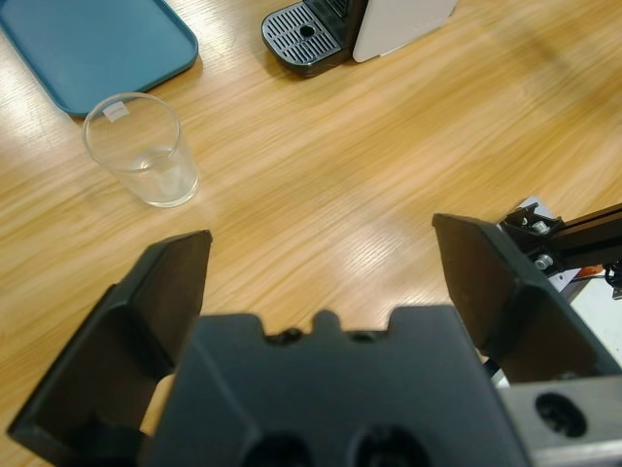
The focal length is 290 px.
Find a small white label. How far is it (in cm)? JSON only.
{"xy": [115, 111], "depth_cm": 24.2}
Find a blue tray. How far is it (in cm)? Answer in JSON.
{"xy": [91, 51], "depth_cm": 32.5}
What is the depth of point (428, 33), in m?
0.41
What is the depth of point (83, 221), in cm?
28.6
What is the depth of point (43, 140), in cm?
29.6
